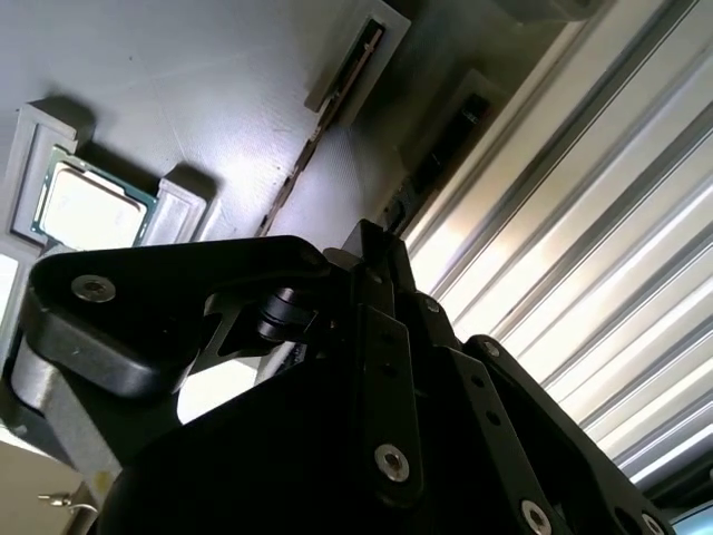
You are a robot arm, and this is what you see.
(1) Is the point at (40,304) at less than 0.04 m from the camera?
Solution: No
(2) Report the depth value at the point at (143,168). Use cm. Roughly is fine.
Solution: About 16 cm
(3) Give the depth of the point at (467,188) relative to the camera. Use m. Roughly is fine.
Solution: About 0.17 m
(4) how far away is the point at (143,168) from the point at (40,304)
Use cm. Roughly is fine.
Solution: About 11 cm
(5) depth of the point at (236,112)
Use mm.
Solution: About 151 mm
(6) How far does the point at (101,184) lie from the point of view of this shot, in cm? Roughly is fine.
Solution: About 15 cm
